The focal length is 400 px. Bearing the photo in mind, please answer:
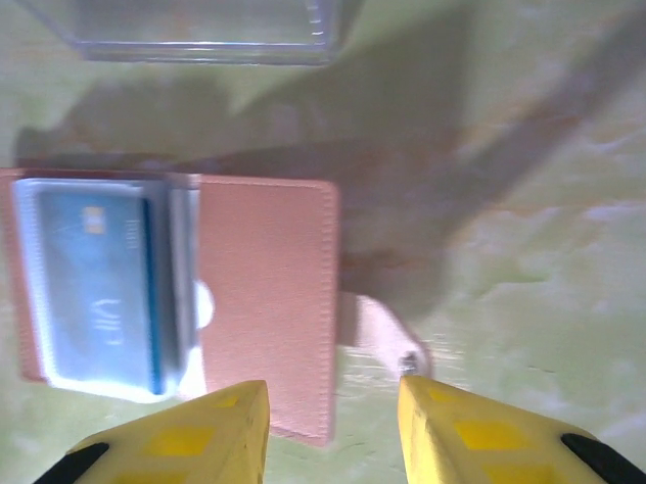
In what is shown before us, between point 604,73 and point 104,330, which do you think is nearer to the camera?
point 604,73

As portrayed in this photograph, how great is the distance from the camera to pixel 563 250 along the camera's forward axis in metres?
0.149

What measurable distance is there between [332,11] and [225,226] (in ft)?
0.292

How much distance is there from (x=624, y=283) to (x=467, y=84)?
0.096 m

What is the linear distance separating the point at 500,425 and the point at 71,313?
17.7 centimetres

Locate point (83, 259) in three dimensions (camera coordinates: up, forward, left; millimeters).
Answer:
(-8, 167, 101)

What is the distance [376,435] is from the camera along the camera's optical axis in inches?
7.00

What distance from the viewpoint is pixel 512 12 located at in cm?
13.6

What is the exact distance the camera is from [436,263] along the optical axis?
0.158m

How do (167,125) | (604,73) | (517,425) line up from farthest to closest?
(167,125) > (604,73) > (517,425)

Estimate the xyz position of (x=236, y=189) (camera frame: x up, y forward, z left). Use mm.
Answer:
(20, 154, 33)

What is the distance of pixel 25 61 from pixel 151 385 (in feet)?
0.488

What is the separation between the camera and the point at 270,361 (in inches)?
6.30

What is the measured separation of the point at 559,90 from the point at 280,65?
10.2 centimetres

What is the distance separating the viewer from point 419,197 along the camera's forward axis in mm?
154

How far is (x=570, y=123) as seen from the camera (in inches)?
5.53

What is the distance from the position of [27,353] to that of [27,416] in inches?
1.44

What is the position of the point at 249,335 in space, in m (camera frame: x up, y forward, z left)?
(-0.037, 0.160, 0.029)

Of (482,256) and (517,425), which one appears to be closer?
(517,425)

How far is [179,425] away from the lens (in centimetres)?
7.1

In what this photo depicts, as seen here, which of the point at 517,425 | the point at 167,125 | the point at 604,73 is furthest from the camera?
the point at 167,125

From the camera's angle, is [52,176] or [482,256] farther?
[52,176]

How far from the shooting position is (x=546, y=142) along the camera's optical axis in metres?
0.143
